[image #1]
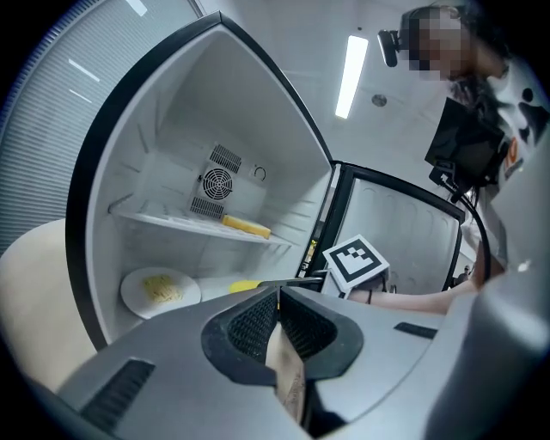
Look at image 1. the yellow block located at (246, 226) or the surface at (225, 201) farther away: The surface at (225, 201).
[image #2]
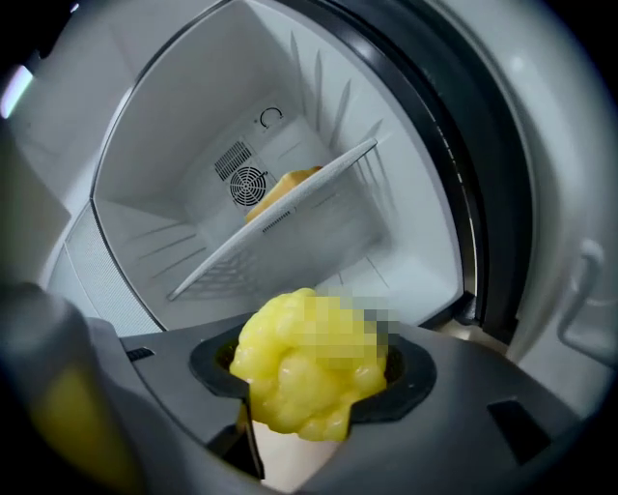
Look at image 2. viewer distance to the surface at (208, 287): 25.5 centimetres.
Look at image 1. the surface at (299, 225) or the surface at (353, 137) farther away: The surface at (353, 137).
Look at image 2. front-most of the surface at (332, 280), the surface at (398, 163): The surface at (398, 163).
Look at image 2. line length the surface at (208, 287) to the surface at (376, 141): 35.3 centimetres.
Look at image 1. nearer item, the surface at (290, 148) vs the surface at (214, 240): The surface at (290, 148).
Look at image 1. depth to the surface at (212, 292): 26.1 centimetres.
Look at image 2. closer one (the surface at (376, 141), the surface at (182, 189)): The surface at (376, 141).
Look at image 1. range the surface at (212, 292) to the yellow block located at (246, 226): 17.7 centimetres.
